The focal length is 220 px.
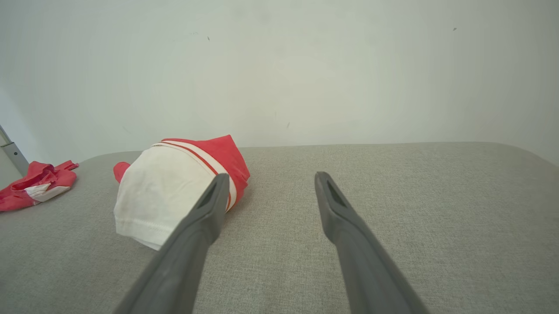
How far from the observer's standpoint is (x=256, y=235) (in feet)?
0.80

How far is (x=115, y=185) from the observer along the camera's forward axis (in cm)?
38.9

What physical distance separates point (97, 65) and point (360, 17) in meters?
0.81

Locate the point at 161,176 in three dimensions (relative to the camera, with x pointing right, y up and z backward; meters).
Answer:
(-0.121, -0.004, -0.216)

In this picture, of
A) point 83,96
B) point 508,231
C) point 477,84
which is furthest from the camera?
point 83,96

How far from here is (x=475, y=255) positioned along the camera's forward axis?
19.2cm

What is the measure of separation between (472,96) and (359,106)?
264 millimetres

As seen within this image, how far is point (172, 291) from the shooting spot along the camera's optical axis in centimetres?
5.8

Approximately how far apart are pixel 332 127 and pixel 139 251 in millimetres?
530

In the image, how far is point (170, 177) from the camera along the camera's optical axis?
0.22 m

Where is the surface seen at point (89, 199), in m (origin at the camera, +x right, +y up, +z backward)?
(-0.324, -0.046, -0.353)

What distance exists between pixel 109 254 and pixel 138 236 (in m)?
0.08

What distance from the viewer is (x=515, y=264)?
180mm

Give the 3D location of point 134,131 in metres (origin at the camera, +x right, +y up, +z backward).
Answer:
(-0.521, 0.151, -0.754)

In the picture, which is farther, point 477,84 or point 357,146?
point 477,84

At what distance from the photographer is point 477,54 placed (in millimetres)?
466

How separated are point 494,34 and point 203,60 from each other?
708mm

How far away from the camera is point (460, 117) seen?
52.9 centimetres

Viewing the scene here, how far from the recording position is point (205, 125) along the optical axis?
0.69 metres

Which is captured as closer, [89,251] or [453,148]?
[89,251]

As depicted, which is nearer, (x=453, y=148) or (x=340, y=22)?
(x=453, y=148)

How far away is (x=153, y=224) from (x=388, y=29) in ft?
1.98

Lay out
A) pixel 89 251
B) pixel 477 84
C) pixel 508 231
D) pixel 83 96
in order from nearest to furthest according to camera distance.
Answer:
pixel 508 231, pixel 89 251, pixel 477 84, pixel 83 96
